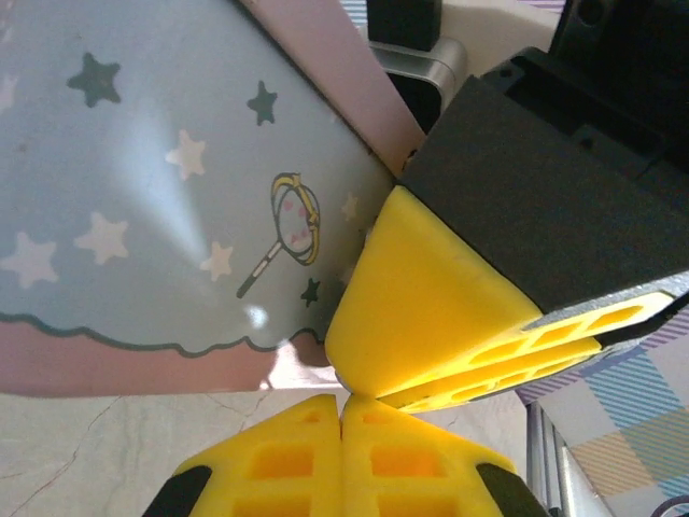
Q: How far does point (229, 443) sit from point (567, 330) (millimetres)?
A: 66 mm
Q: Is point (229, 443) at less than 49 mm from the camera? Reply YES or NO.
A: NO
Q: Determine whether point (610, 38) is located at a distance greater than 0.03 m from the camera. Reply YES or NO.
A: YES
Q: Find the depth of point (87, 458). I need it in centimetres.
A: 14.5 cm
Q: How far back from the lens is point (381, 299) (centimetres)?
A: 8.0 cm
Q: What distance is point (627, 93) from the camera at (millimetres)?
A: 87 mm
